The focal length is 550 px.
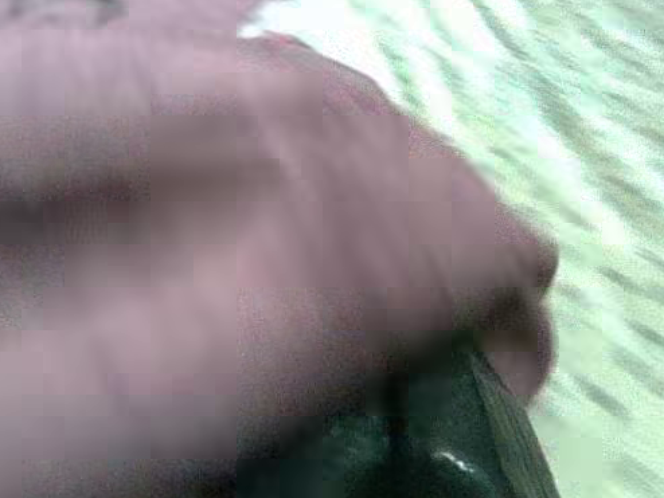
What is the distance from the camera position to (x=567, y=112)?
9.52 inches

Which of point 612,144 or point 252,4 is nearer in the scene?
point 612,144

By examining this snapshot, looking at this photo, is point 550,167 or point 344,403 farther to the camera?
point 550,167

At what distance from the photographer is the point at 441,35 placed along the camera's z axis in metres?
0.294

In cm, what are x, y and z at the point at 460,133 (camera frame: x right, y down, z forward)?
(5.4, -4.9, 23.3)

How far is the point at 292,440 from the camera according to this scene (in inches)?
2.44

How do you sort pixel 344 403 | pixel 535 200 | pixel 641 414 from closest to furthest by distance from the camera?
1. pixel 344 403
2. pixel 641 414
3. pixel 535 200

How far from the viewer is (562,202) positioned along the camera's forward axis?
0.663 ft

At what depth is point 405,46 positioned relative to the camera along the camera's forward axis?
28.7cm

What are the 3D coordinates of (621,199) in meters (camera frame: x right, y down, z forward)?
(0.106, -0.018, 0.203)

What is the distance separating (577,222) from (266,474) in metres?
0.167

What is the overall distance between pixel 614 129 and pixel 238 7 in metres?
0.180

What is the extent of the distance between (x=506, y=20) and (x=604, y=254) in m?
0.174

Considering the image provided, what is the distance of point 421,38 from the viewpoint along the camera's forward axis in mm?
292

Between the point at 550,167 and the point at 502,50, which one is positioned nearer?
the point at 550,167

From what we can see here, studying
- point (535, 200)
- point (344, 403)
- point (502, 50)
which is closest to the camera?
point (344, 403)

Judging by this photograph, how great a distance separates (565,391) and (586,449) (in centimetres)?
1.5

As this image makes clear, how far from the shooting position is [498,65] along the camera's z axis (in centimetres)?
27.1

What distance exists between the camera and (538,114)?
0.242 m

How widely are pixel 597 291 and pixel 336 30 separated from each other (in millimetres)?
201

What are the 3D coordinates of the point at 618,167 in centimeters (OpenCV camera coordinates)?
(11.2, -3.2, 21.6)

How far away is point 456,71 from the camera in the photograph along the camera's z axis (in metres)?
0.267
